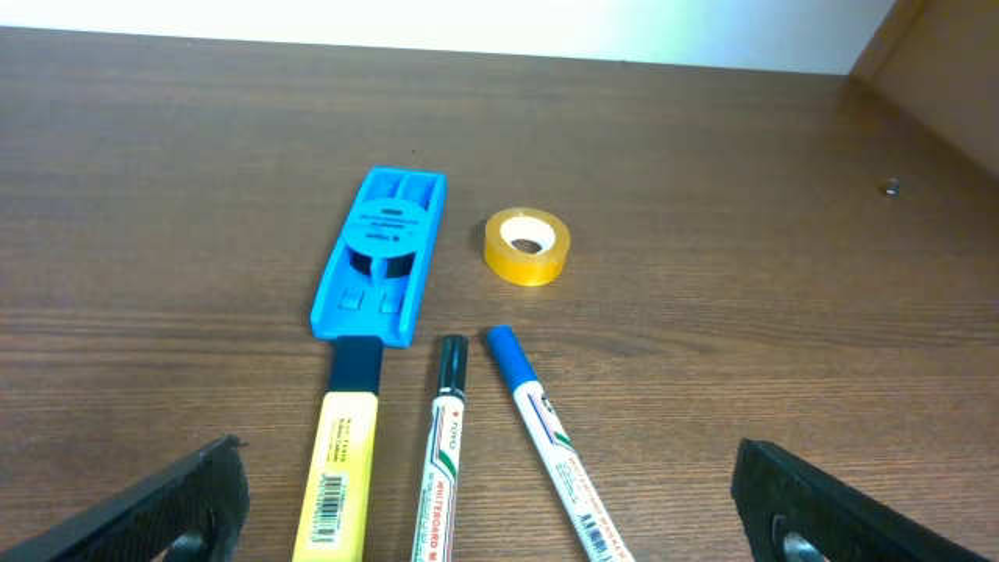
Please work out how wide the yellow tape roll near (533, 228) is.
52 mm, roughly.
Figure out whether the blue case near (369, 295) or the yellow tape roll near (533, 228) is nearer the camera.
I'd say the blue case.
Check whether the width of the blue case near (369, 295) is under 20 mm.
No.
